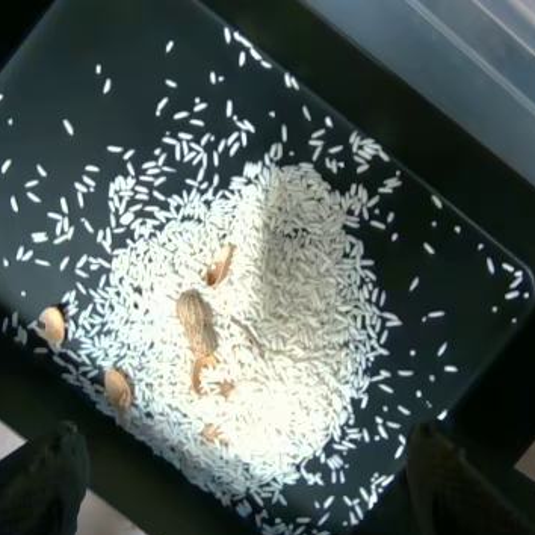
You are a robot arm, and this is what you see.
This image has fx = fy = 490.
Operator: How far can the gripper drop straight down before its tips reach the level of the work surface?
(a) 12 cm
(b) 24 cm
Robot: (a) 12 cm
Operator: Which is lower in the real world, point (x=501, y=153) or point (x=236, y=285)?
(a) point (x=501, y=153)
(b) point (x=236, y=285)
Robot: (b) point (x=236, y=285)
